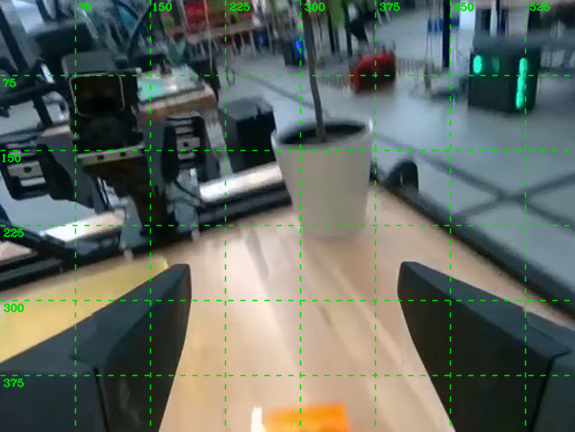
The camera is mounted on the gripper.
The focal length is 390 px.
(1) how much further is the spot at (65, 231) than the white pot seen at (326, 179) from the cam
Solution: approx. 23.4 cm
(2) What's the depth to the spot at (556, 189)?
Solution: approx. 232.9 cm
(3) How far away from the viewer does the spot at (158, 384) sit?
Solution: approx. 8.1 cm
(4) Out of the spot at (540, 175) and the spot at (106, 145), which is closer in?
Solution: the spot at (106, 145)
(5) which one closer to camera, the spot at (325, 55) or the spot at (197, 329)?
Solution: the spot at (197, 329)
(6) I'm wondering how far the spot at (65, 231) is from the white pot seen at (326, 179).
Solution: approx. 53.1 cm
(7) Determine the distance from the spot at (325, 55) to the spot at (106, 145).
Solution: approx. 542.3 cm
